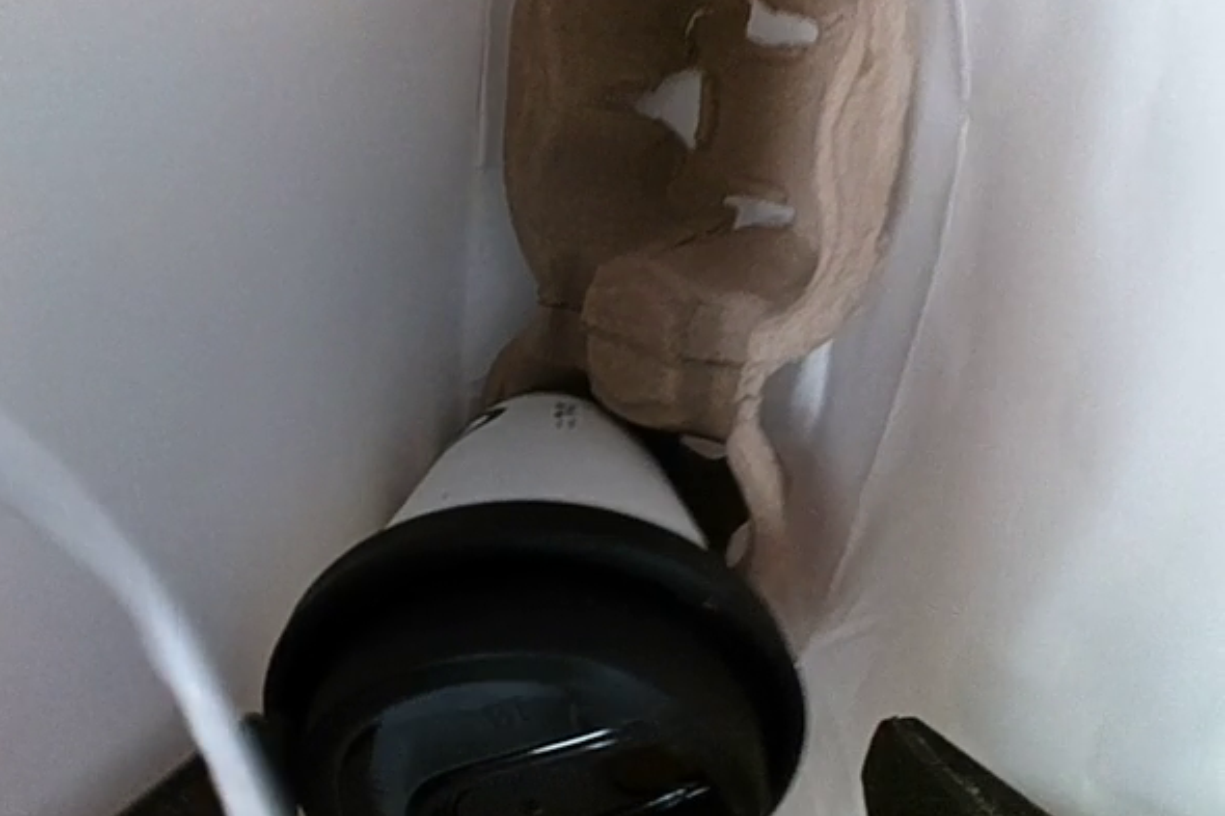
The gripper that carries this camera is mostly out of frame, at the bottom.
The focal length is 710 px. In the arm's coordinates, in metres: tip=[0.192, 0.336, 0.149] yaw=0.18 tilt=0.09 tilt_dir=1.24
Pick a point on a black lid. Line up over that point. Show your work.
Black lid: at (534, 700)
Where the gripper would land: (582, 777)
Gap right in the image: about -0.006 m
Gap up in the image: about 0.018 m
Image right, in the arm's axes = (cos(yaw), sin(yaw)) = (cos(0.18), sin(0.18)) = (0.984, 0.179)
Image up, in the arm's axes = (-sin(yaw), cos(yaw)) = (-0.179, 0.984)
Move = gap right * image right + gap up * image up = -0.006 * (0.984, 0.179) + 0.018 * (-0.179, 0.984) = (-0.009, 0.017) m
Target = tip + move = (0.192, 0.336) + (-0.009, 0.017) = (0.183, 0.353) m
Length of the move = sqrt((-0.009)^2 + 0.017^2) = 0.019 m
Lined up before the move (within 0.02 m)? 0.019 < 0.02, so yes
